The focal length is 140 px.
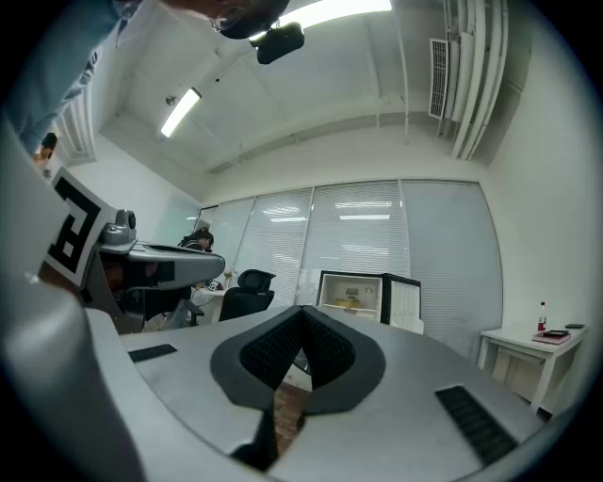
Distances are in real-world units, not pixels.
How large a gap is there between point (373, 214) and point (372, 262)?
0.529 meters

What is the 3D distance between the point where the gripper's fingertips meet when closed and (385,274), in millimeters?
877

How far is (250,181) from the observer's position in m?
2.653

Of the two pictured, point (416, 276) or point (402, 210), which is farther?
point (402, 210)

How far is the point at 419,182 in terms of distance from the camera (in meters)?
1.308

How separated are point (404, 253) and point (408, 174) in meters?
0.960

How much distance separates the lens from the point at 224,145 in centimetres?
259.7

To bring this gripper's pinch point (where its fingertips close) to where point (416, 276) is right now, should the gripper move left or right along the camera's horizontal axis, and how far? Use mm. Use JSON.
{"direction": "right", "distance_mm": 1075}

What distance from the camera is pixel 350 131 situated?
1.954 m

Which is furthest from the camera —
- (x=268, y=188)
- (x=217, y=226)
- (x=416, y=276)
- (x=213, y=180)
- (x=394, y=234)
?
(x=213, y=180)

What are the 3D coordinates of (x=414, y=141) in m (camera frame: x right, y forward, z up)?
(1.537, 1.433, 1.348)

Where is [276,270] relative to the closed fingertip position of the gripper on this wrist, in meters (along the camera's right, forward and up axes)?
(-0.323, 1.664, -0.347)

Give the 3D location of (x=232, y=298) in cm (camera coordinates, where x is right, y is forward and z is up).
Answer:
(-47.7, 87.2, -40.6)

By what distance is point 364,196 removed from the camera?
1569 millimetres

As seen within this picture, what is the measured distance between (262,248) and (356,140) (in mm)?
2149

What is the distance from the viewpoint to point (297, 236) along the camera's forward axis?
179.7 cm

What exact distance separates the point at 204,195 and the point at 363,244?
4088 millimetres

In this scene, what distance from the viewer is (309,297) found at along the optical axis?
58.72 inches

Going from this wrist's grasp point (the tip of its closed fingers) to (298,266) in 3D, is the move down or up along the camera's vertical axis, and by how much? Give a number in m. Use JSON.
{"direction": "down", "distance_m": 0.274}

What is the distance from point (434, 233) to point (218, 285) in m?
2.344

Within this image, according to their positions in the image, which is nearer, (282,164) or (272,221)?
(272,221)

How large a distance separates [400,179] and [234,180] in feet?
10.529

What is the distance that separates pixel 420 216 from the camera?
122.6 centimetres

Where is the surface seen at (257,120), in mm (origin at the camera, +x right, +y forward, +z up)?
(-790, 2028, 2090)

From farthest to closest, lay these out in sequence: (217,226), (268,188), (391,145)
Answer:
(217,226)
(268,188)
(391,145)

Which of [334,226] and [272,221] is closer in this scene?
[334,226]

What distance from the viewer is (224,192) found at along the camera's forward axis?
2983 mm
